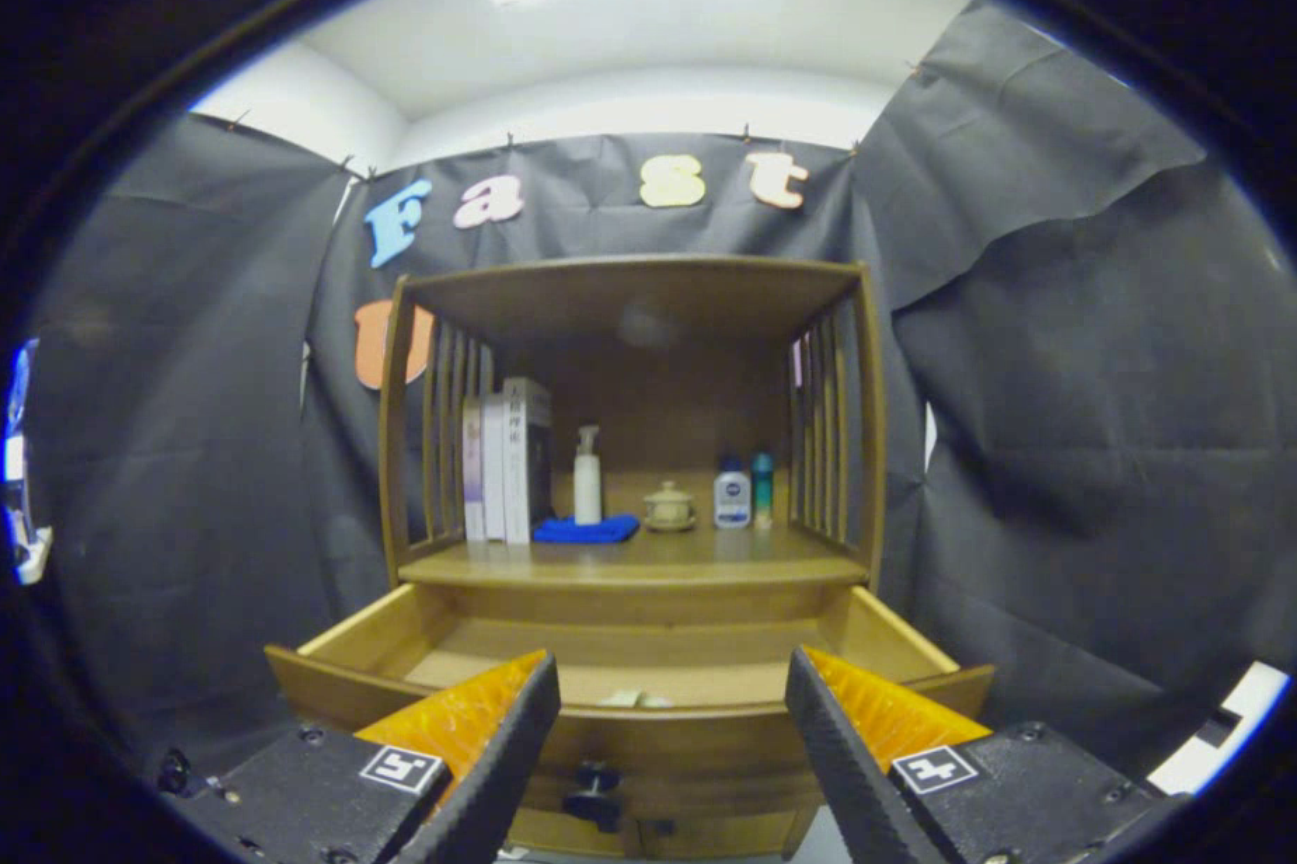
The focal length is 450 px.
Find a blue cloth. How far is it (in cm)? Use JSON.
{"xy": [560, 530], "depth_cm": 64.7}
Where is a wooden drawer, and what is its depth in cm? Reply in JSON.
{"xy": [690, 645], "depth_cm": 51.3}
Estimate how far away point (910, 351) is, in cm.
102.3
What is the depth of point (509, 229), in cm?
105.5
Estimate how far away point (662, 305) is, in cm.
58.9
